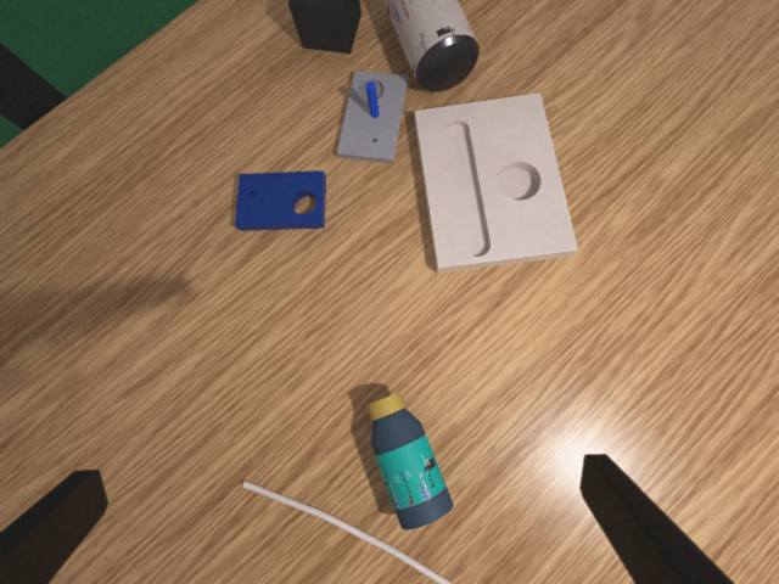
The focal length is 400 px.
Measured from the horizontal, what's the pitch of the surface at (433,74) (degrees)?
approximately 90 deg

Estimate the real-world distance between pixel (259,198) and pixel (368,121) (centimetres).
approximately 13.6cm

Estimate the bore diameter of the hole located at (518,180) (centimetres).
approximately 4.1cm

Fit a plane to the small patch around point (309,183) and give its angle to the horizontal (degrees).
approximately 0 deg

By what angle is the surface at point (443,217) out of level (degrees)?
approximately 0 deg

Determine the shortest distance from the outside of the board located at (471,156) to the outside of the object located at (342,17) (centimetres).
approximately 11.3cm

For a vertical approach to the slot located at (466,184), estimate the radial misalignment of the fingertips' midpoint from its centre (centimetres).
approximately 21.7cm

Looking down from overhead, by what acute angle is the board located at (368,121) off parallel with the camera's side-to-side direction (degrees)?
approximately 81 deg

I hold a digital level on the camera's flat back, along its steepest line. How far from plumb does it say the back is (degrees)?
approximately 76 deg

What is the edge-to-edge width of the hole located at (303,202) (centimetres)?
approximately 2.6cm

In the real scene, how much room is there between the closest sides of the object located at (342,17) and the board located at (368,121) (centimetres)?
approximately 3.0cm

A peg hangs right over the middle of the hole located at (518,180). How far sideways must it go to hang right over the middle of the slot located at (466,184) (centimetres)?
approximately 4.9cm

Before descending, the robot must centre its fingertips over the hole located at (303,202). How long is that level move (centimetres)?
approximately 21.7cm

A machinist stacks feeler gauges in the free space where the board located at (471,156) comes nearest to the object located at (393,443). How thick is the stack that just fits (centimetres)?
approximately 11.5cm

